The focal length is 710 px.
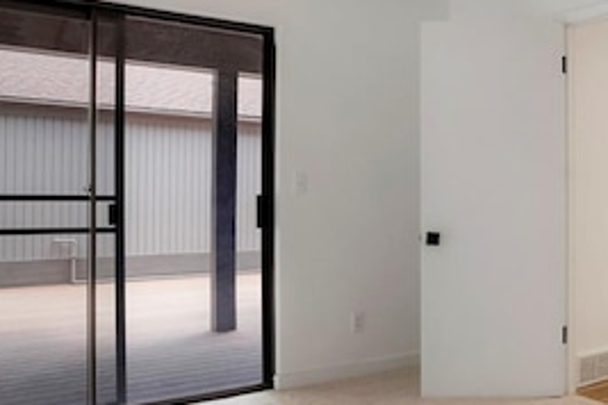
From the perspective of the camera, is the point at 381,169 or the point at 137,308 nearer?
the point at 381,169

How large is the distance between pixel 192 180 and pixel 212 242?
503 millimetres

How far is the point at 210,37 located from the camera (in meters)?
4.52

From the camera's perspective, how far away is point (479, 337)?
3.88 metres

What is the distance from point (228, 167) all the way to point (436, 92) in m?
1.57

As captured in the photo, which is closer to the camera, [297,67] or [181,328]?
[297,67]

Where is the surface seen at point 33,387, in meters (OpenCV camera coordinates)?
(-1.38, 0.98, 4.10)

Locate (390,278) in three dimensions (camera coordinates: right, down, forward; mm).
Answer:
(574, 490, 4566)

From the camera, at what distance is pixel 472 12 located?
4619 millimetres

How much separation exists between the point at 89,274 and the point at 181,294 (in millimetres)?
1963

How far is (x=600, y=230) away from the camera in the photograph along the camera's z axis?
4097 mm

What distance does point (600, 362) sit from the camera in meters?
4.06

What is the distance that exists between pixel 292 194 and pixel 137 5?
129cm

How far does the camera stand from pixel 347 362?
4405mm

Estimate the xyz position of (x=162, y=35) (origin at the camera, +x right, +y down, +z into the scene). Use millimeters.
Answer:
(-773, -964, 4332)

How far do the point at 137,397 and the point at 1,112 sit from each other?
1626 millimetres

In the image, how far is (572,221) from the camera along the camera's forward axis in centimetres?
393

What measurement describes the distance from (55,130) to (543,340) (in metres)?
2.78

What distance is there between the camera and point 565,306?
3872 millimetres

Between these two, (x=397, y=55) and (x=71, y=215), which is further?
(x=397, y=55)

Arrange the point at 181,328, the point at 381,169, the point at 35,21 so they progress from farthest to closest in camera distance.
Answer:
the point at 181,328, the point at 381,169, the point at 35,21

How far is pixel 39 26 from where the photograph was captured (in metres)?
3.80

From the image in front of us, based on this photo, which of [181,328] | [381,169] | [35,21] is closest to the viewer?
[35,21]
